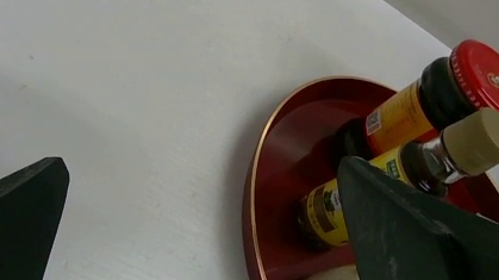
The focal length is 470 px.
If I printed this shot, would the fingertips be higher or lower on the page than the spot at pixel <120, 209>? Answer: higher
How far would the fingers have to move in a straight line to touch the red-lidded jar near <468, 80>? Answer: 21.4 cm
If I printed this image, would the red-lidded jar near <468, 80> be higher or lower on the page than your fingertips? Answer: higher
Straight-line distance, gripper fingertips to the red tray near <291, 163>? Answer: 22.4 cm
